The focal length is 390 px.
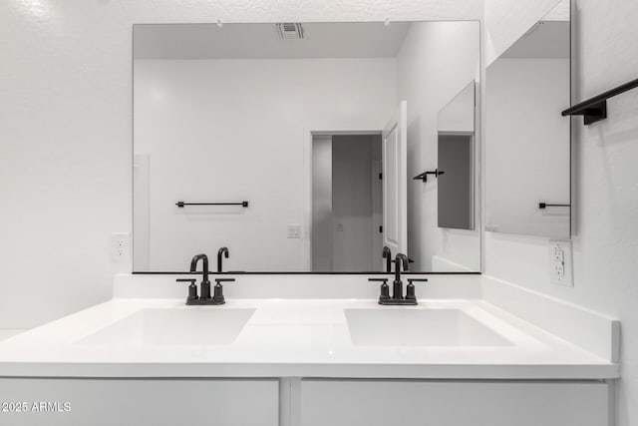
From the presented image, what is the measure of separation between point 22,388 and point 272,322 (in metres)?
0.59

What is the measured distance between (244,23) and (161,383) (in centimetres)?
128

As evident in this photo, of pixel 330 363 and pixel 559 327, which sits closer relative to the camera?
pixel 330 363

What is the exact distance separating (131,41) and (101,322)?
1.05m

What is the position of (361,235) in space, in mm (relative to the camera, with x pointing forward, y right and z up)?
(1508, 165, -89)

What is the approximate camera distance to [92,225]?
149 cm

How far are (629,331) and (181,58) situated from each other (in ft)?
5.21

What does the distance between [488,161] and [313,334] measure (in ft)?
2.80

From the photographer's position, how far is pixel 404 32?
4.84 feet

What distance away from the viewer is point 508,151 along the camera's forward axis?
1206 mm

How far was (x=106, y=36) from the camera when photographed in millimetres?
1484

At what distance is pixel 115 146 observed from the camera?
4.86 ft

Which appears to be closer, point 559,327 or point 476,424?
point 476,424

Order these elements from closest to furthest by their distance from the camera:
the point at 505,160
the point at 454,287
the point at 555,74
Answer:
1. the point at 555,74
2. the point at 505,160
3. the point at 454,287

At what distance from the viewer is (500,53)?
50.4 inches

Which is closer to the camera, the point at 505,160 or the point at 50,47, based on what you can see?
the point at 505,160

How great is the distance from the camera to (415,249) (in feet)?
4.87

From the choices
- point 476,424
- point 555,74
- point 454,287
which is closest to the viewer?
point 476,424

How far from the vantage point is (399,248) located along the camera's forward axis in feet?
4.90

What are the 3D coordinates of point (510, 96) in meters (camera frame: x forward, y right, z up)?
(1.18, 0.59, 0.36)

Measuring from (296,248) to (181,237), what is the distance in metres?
0.44

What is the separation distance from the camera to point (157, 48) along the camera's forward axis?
4.89 feet

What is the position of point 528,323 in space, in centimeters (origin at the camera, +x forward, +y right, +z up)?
(110, 60, -32)
